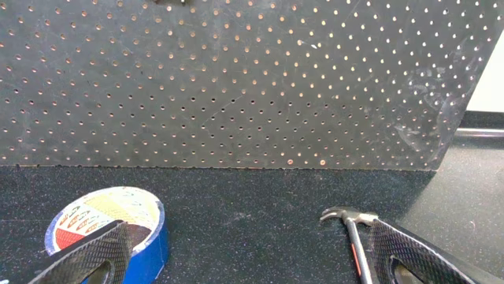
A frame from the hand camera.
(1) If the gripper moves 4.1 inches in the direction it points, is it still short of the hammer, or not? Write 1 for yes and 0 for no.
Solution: 1
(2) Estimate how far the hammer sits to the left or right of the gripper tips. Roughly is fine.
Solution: Right 5 inches.
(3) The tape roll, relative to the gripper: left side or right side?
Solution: Left.
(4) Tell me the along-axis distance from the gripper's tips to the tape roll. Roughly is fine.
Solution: ~5 inches.
